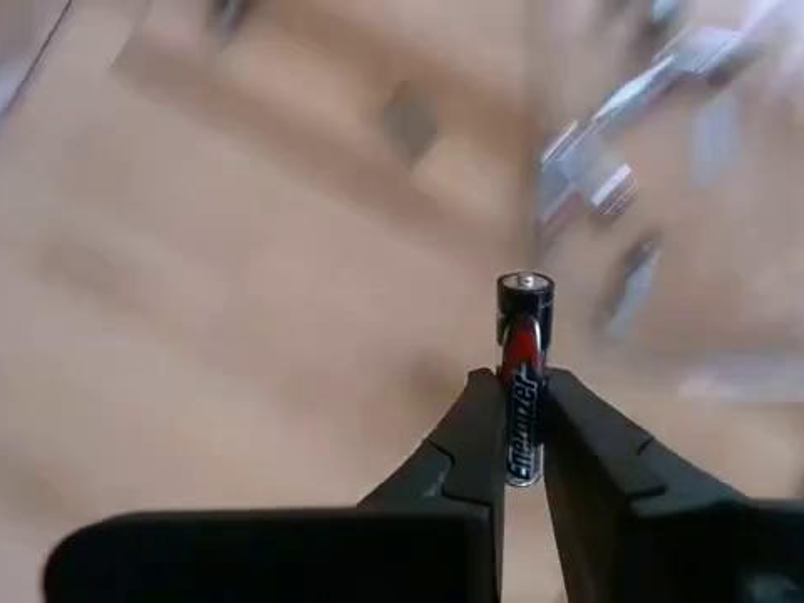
The Euclidean distance from the gripper fingertips to the battery at (x=523, y=372) is 1.6 centimeters.
